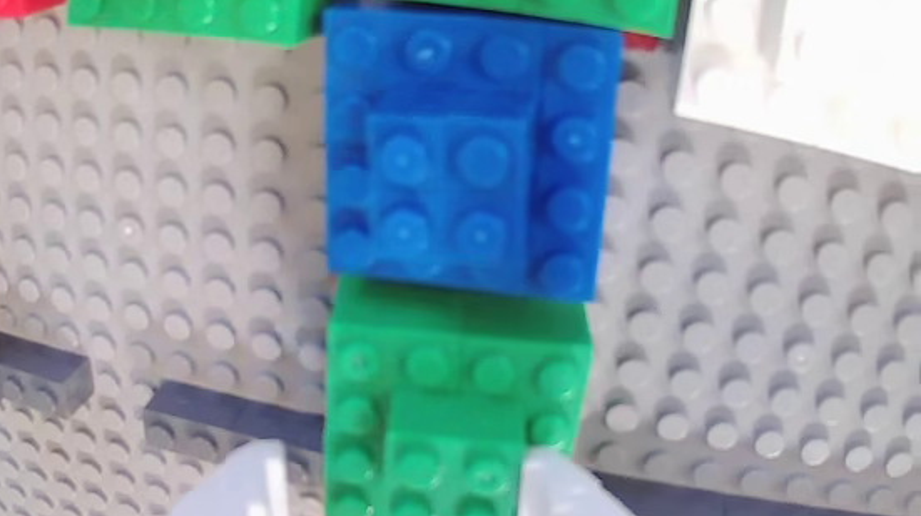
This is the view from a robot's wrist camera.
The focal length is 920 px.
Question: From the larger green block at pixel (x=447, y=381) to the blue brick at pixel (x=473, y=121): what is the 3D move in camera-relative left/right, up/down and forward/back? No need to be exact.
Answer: 2 mm right / 27 mm up / 26 mm back

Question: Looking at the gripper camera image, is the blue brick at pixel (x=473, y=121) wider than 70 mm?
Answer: no

